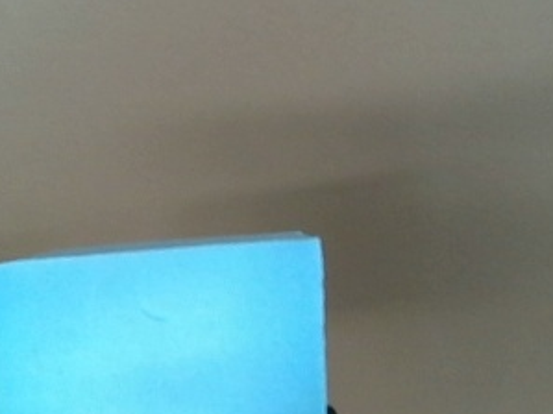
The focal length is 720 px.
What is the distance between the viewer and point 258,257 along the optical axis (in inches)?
4.72

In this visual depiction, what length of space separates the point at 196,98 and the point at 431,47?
0.11 meters

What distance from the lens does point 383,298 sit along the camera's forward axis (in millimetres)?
360

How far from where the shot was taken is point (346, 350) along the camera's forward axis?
36.4 centimetres

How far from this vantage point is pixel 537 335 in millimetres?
379

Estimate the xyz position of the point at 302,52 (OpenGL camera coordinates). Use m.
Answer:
(0.011, 0.070, -0.325)

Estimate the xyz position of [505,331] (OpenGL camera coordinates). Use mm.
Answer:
(116, -63, -375)

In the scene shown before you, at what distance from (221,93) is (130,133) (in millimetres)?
45

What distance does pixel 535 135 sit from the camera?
1.157 feet

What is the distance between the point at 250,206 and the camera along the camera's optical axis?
0.34 m

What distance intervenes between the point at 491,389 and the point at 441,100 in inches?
6.06

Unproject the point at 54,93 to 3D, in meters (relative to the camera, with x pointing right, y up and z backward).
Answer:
(-0.099, 0.051, -0.312)

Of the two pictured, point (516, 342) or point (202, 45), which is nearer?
point (202, 45)

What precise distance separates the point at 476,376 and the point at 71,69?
25.3 centimetres

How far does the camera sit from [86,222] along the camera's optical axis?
328mm

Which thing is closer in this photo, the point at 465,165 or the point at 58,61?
the point at 58,61

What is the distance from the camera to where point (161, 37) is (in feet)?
1.03

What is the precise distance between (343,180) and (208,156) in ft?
0.21

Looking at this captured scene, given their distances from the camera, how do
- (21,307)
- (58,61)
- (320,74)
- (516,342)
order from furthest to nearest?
(516,342)
(320,74)
(58,61)
(21,307)

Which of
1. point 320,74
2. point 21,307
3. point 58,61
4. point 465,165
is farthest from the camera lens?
point 465,165

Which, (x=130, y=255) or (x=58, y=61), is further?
(x=58, y=61)

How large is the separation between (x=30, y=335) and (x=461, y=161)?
26.8cm

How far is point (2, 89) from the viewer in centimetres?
30.8
